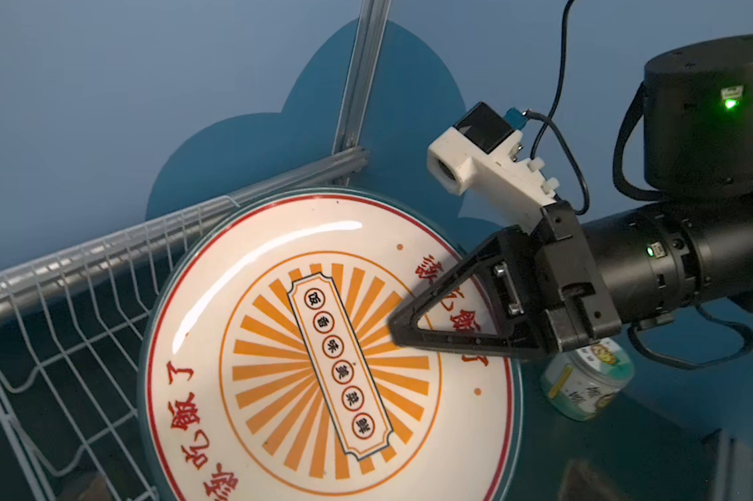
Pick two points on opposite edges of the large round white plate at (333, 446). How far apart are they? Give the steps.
True size ≈ 19.6 cm
Opposite edges: (141, 380), (520, 394)
Size in pixels = √((520 − 141)² + (394 − 380)²) = 379 px
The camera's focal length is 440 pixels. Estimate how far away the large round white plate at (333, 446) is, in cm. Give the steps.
Depth = focal length × true size / size in pixels = 440 × 19.6 / 379 = 22.8 cm
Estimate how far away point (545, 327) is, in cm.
22.4
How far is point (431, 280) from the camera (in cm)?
27.1
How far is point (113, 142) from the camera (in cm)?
53.4
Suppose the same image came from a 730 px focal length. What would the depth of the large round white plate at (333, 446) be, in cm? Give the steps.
Depth = focal length × true size / size in pixels = 730 × 19.6 / 379 = 37.8 cm
